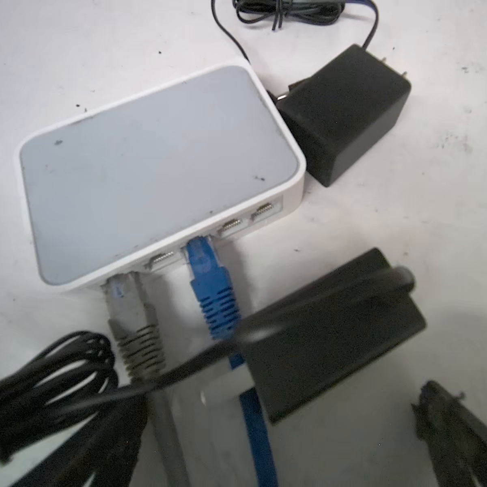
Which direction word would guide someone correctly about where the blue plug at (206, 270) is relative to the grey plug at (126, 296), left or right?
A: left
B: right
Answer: B
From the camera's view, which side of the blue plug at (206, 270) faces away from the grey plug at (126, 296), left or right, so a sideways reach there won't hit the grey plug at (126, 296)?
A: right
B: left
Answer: A
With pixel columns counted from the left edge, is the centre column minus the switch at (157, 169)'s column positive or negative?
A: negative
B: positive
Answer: B
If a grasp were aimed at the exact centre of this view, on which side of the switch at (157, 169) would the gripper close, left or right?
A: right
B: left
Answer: A
